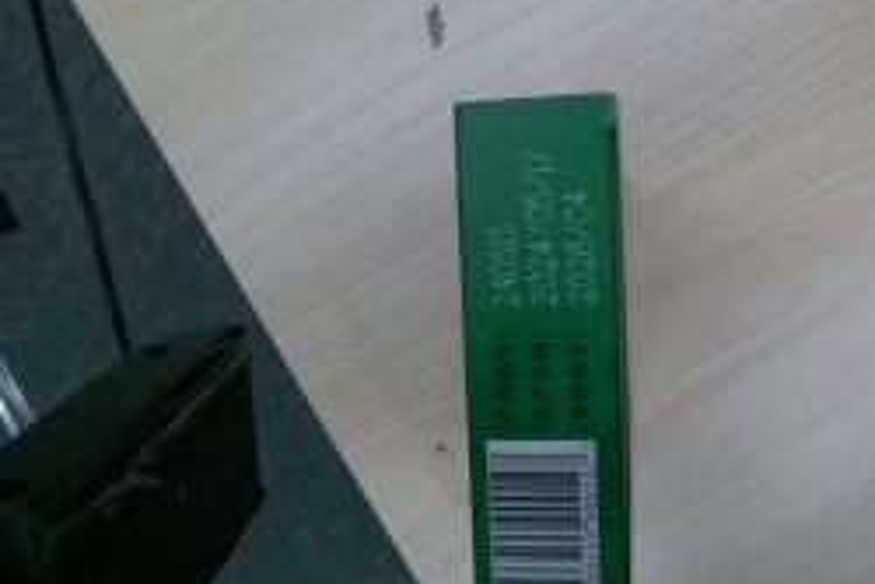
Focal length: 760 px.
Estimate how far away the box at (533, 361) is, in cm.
13.1
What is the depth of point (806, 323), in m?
0.26
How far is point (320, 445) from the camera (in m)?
0.94
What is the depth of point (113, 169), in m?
0.95
